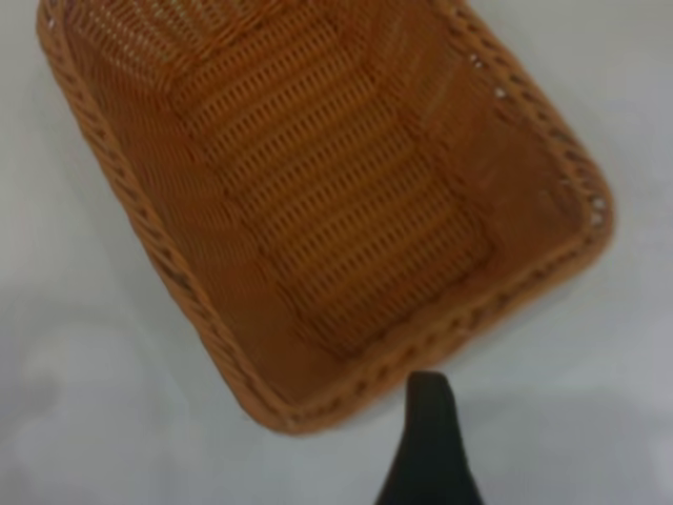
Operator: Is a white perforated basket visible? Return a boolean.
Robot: False
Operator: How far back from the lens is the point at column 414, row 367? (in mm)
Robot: Around 276mm
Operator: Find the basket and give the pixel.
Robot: column 138, row 210
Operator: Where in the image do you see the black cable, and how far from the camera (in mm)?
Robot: Not in view
